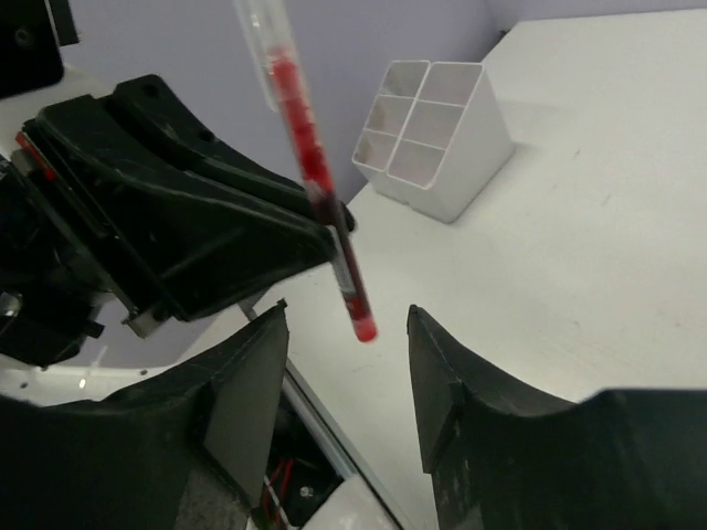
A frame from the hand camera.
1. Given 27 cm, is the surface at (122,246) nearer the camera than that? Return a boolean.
True
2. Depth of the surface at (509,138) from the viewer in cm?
57.3
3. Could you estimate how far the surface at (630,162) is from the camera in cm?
47.5
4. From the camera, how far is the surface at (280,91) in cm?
12.6
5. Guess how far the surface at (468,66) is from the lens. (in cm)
52.0
